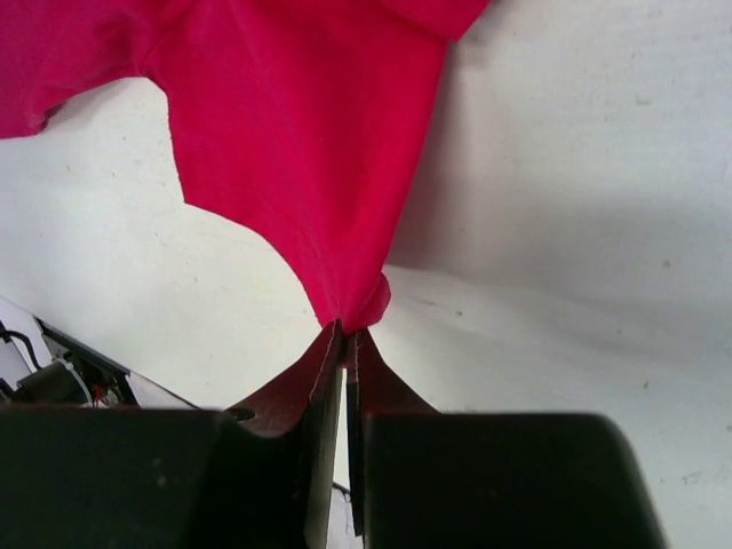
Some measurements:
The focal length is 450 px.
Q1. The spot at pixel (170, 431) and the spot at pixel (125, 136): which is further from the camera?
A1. The spot at pixel (125, 136)

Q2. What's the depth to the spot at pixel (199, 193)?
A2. 9 inches

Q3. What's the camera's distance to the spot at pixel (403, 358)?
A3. 8 inches

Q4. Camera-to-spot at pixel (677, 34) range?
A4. 4 inches

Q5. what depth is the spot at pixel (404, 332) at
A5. 8 inches

